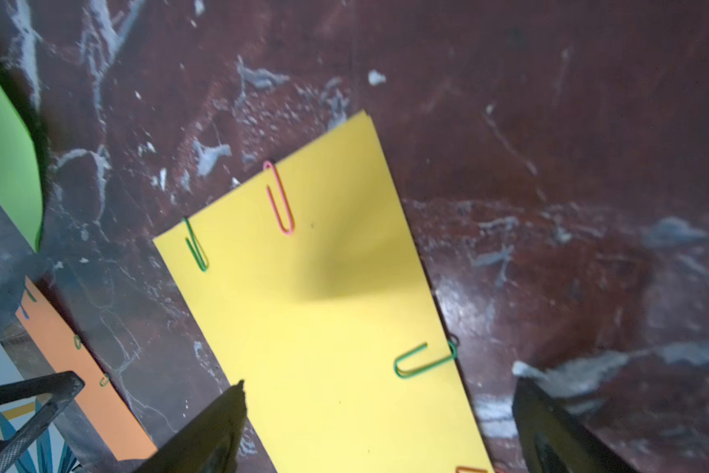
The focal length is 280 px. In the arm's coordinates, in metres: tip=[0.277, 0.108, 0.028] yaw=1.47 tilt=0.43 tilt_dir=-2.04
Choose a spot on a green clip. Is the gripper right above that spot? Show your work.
Green clip: at (404, 373)
Where the gripper would land: (401, 359)
Offset right in the picture: about 0.002 m
Offset up in the picture: about -0.006 m
Picture right, in the arm's axes = (cos(yaw), sin(yaw)) = (cos(1.47), sin(1.47)) = (0.101, 0.995)
Picture up, in the arm's axes = (-sin(yaw), cos(yaw)) = (-0.995, 0.101)
Move = offset right * picture right + offset up * picture up = 0.002 * (0.101, 0.995) + (-0.006) * (-0.995, 0.101) = (0.006, 0.001) m
New position = tip + move = (0.277, 0.108) + (0.006, 0.001) = (0.283, 0.109) m
Length of the move = sqrt(0.006^2 + 0.001^2) = 0.006 m
Lined up (within 0.02 m)? 0.006 < 0.02, so yes
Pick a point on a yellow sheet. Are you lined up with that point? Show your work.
Yellow sheet: at (312, 305)
Where the gripper would land: (401, 359)
Offset right in the picture: about -0.044 m
Offset up in the picture: about 0.014 m
Picture right, in the arm's axes = (cos(yaw), sin(yaw)) = (cos(1.47), sin(1.47)) = (0.101, 0.995)
Picture up, in the arm's axes = (-sin(yaw), cos(yaw)) = (-0.995, 0.101)
Move = offset right * picture right + offset up * picture up = -0.044 * (0.101, 0.995) + 0.014 * (-0.995, 0.101) = (-0.018, -0.042) m
New position = tip + move = (0.277, 0.108) + (-0.018, -0.042) = (0.259, 0.066) m
Length of the move = sqrt((-0.018)^2 + (-0.042)^2) = 0.046 m
Lined up (within 0.02 m)? 0.046 >= 0.02, so no
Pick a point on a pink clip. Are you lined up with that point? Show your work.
Pink clip: at (268, 164)
Where the gripper would land: (401, 359)
Offset right in the picture: about -0.057 m
Offset up in the picture: about 0.071 m
Picture right, in the arm's axes = (cos(yaw), sin(yaw)) = (cos(1.47), sin(1.47)) = (0.101, 0.995)
Picture up, in the arm's axes = (-sin(yaw), cos(yaw)) = (-0.995, 0.101)
Move = offset right * picture right + offset up * picture up = -0.057 * (0.101, 0.995) + 0.071 * (-0.995, 0.101) = (-0.076, -0.050) m
New position = tip + move = (0.277, 0.108) + (-0.076, -0.050) = (0.201, 0.058) m
Length of the move = sqrt((-0.076)^2 + (-0.050)^2) = 0.091 m
Lined up (within 0.02 m)? 0.091 >= 0.02, so no
